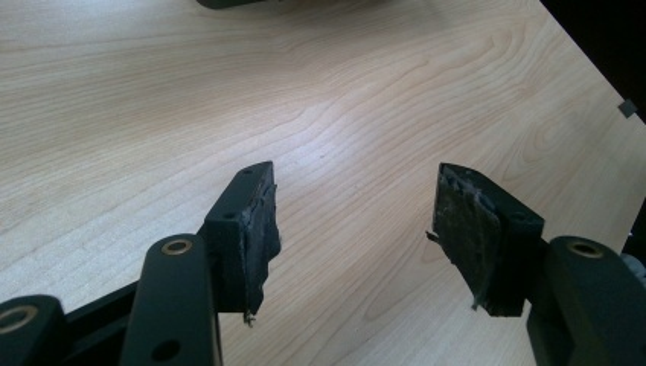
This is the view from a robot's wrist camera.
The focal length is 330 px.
Which one is less deep in the scene, the point at (602, 224) or the point at (201, 176)? -> point at (201, 176)
What depth would a depth sensor at the camera report for the point at (466, 263) in cm? Just the number. -> 8.8
For this photo, is the point at (474, 81) or the point at (325, 246) closer to the camera? -> point at (325, 246)
